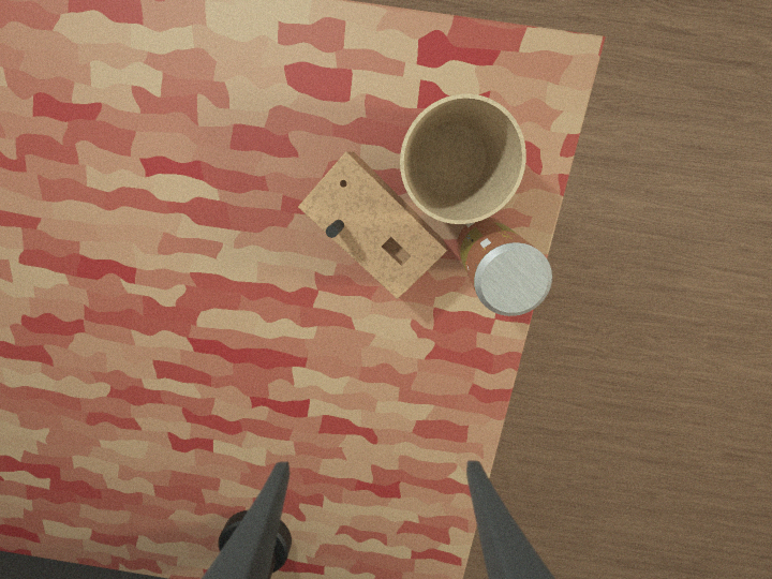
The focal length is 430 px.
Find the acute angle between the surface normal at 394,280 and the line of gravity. 0°.
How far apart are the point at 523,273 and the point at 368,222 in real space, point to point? 14 cm.
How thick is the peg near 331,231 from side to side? 1 cm.
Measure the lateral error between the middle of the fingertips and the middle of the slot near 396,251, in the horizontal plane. 2 cm.
